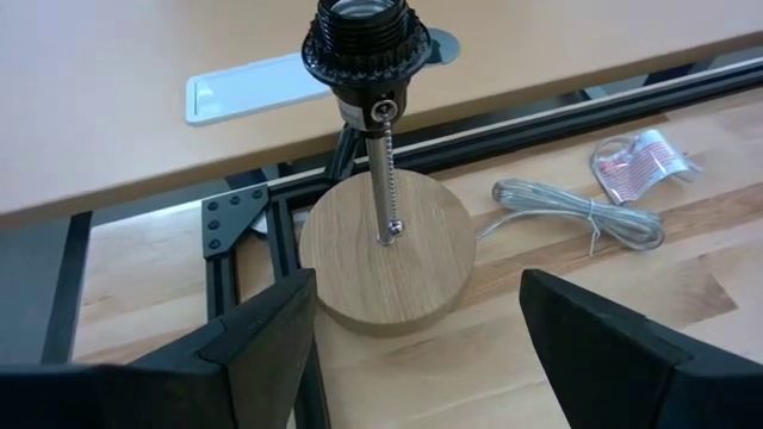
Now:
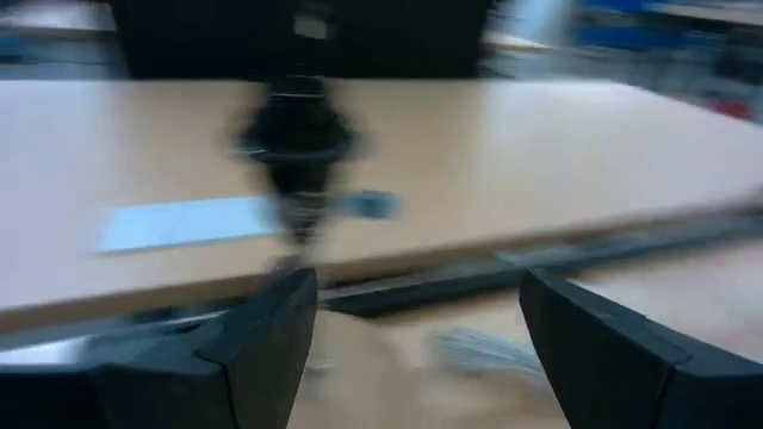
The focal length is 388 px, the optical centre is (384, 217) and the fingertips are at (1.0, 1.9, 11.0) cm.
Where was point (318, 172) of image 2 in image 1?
[382, 88]
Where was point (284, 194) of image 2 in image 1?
[348, 105]
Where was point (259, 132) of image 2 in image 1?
[323, 55]
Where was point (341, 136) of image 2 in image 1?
[408, 51]
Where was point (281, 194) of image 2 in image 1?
[346, 104]
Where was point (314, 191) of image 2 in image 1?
[379, 101]
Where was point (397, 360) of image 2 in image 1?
[463, 210]
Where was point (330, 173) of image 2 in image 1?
[392, 86]
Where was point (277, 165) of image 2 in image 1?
[344, 87]
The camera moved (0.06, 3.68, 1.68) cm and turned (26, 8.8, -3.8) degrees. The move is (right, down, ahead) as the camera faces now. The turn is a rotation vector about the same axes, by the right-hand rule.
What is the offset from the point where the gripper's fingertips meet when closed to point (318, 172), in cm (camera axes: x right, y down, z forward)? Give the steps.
In image 1: (382, 88)
Lens distortion: small
Without the rotation = (382, 88) rotated by (-26, -8.8, 3.8) degrees = (325, 267)
Disparity in y = 267 - 172 = 95 px
Pixels from centre = 267 - 217 = 50 px
Depth = (focal length * move down - pixels from centre * move ahead) / disparity = (388 * 3.68 - 50 * 1.68) / 95 = (1427.84 - 84) / 95 = 1343.84 / 95 = 14.1 cm
Right of the camera = (x - centre x) * depth / focal length = (318 - 384) * 14.1 / 388 = -2.4 cm
Down from the camera = (y - centre y) * depth / focal length = (172 - 217) * 14.1 / 388 = -1.6 cm
Offset = (right, down, depth) - fingertips = (-2.4, -1.6, 14.1) - (1.0, 1.9, 11.0) = (-3.4, -3.5, 3.1) cm
Between the fingers? no
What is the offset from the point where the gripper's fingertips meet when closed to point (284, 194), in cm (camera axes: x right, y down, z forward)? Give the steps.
In image 1: (348, 105)
Lens distortion: small
Without the rotation = (348, 105) rotated by (-26, -8.8, 3.8) degrees = (289, 280)
Disparity in y = 280 - 194 = 86 px
Pixels from centre = 280 - 217 = 63 px
Depth = (focal length * move down - pixels from centre * move ahead) / disparity = (388 * 3.68 - 63 * 1.68) / 86 = (1427.84 - 105.84) / 86 = 1322 / 86 = 15.4 cm
Right of the camera = (x - centre x) * depth / focal length = (284 - 384) * 15.4 / 388 = -4.0 cm
Down from the camera = (y - centre y) * depth / focal length = (194 - 217) * 15.4 / 388 = -0.9 cm
Offset = (right, down, depth) - fingertips = (-4.0, -0.9, 15.4) - (1.0, 1.9, 11.0) = (-5.0, -2.8, 4.4) cm
Between the fingers? no
